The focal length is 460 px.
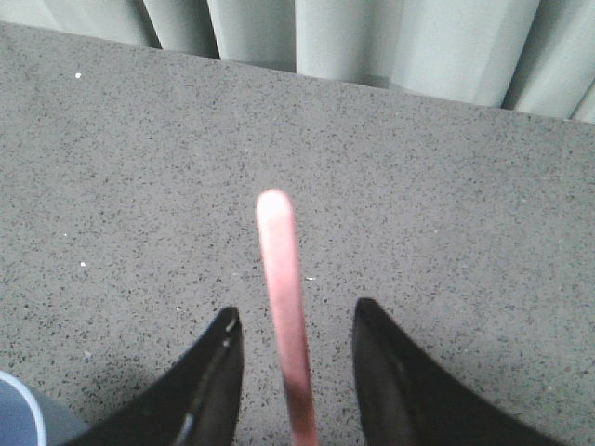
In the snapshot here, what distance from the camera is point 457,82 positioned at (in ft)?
1.275

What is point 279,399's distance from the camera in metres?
0.269

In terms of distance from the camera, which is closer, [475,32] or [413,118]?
[475,32]

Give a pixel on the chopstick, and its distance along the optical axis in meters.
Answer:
(284,306), 0.092 meters

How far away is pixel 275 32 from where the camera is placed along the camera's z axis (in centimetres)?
45.2

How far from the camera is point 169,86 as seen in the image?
0.432 m

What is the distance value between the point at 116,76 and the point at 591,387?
0.450 meters

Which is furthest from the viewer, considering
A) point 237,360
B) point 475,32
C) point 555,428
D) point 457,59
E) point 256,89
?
point 256,89

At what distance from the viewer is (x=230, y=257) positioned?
325mm

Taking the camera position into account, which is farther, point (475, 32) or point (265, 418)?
point (475, 32)

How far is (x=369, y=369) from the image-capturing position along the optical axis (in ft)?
0.310

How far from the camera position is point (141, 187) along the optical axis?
36.5 centimetres

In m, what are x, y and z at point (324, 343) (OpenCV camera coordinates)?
(0.019, 0.082, 0.286)

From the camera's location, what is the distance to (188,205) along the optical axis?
35.3 cm

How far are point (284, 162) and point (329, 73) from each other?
4.45 inches

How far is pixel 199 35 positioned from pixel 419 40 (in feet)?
0.735

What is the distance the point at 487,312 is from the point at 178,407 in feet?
0.866

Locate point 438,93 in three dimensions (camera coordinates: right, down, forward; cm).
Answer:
(12.7, -10.5, 40.7)
